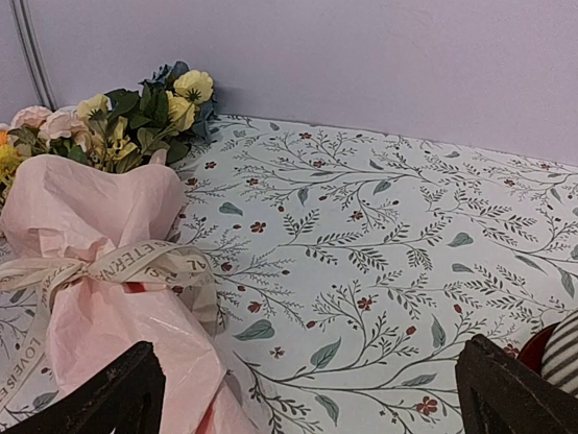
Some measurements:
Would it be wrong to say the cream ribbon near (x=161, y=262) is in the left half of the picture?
No.
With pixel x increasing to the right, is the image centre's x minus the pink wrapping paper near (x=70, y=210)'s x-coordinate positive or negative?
Positive.
